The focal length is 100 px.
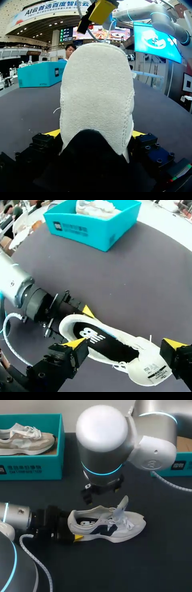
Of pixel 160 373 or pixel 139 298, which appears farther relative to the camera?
pixel 139 298

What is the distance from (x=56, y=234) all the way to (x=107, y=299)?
1.385 ft

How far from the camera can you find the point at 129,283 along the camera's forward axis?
31.6cm

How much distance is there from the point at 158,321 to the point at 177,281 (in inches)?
7.27

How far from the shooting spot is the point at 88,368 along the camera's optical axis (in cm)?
24.9

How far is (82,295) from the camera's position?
31.9 centimetres

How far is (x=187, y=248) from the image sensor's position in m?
0.36

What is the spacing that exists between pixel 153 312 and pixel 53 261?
41.6 cm

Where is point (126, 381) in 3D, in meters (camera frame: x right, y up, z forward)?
(0.071, -0.258, 0.219)

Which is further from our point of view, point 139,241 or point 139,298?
point 139,241

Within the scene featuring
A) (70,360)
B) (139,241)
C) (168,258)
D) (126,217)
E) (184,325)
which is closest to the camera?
(70,360)

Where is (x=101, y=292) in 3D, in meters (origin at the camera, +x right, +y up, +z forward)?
(0.016, 0.009, 0.315)

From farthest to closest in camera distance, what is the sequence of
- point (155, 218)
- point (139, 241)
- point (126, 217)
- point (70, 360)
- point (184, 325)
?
point (155, 218), point (139, 241), point (126, 217), point (184, 325), point (70, 360)

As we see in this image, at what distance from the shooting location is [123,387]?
0.699 feet

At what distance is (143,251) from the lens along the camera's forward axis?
35.5 cm

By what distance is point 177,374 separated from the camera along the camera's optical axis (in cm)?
4.8

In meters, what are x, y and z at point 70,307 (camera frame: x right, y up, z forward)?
(-0.069, -0.029, 0.274)

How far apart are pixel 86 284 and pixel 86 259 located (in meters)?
0.10

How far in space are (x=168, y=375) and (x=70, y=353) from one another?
0.14m

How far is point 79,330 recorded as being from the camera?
24.6 centimetres

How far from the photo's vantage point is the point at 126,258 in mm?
348

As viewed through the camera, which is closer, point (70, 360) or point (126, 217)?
point (70, 360)

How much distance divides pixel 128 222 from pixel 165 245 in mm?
206
